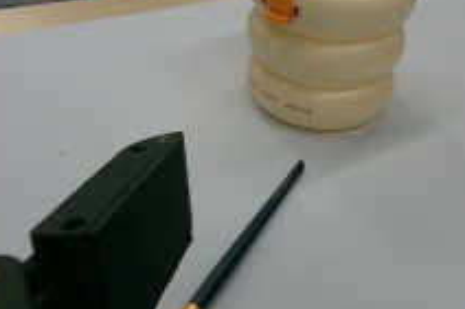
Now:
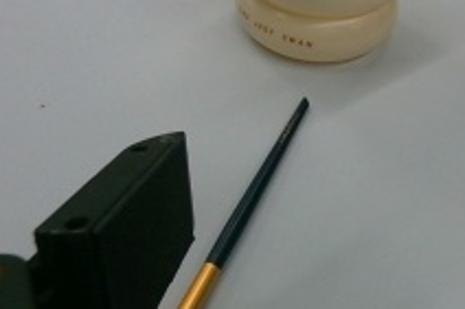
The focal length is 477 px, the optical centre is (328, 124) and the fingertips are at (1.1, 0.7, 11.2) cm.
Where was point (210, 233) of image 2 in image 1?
[197, 277]
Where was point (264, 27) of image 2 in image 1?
[269, 95]
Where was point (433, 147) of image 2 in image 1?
[421, 213]
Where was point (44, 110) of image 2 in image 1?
[63, 157]
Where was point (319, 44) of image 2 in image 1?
[317, 112]
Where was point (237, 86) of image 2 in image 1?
[240, 146]
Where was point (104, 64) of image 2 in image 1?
[121, 120]
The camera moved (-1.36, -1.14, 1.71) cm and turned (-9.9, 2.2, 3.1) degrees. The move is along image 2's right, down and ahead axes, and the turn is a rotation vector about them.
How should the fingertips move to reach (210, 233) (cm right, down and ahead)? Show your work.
In image 1: (197, 277)
Lens distortion: small
With the camera's turn undone = (197, 277) rotated by (9.9, -2.2, -3.1) degrees = (189, 198)
Parallax in y = 198 - 233 = -35 px
Pixels from centre = 198 - 124 = 74 px
Depth = (focal length * move down - pixels from centre * move ahead) / parallax = (477 * (-1.14) - 74 * 1.71) / (-35) = (-543.78 - 126.54) / (-35) = -670.32 / (-35) = 19.2 cm
Right of the camera = (x - centre x) * depth / focal length = (210 - 328) * 19.2 / 477 = -4.7 cm
Down from the camera = (y - centre y) * depth / focal length = (233 - 124) * 19.2 / 477 = 4.4 cm
Offset = (right, down, depth) - fingertips = (-4.7, 4.4, 19.2) - (1.1, 0.7, 11.2) = (-5.8, 3.7, 8.0) cm
Between the fingers? no
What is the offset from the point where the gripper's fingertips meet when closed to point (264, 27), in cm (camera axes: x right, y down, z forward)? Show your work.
In image 1: (269, 95)
Lens distortion: small
With the camera's turn undone = (269, 95) rotated by (9.9, -2.2, -3.1) degrees = (245, 14)
Parallax in x = 245 - 264 = -19 px
Pixels from centre = 245 - 328 = -83 px
Depth = (focal length * move right - pixels from centre * move ahead) / parallax = (477 * (-1.36) - (-83) * 1.71) / (-19) = (-648.72 - (-141.93)) / (-19) = -506.79 / (-19) = 26.7 cm
Right of the camera = (x - centre x) * depth / focal length = (264 - 328) * 26.7 / 477 = -3.6 cm
Down from the camera = (y - centre y) * depth / focal length = (27 - 124) * 26.7 / 477 = -5.4 cm
Offset = (right, down, depth) - fingertips = (-3.6, -5.4, 26.7) - (1.1, 0.7, 11.2) = (-4.7, -6.1, 15.5) cm
Between the fingers? no
